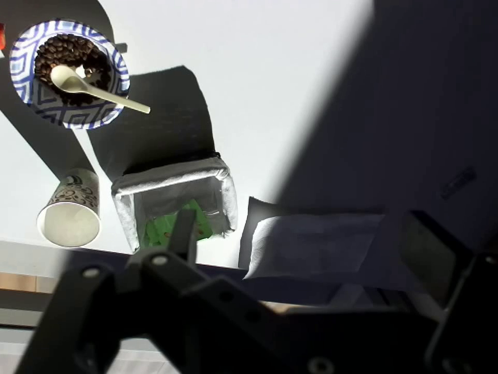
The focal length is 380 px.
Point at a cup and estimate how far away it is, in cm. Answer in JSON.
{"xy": [68, 218], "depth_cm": 59.9}
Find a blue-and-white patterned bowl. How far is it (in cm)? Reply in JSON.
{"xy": [88, 116], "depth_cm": 54.7}
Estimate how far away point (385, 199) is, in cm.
76.5
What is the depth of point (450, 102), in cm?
65.3
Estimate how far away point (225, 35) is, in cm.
54.1
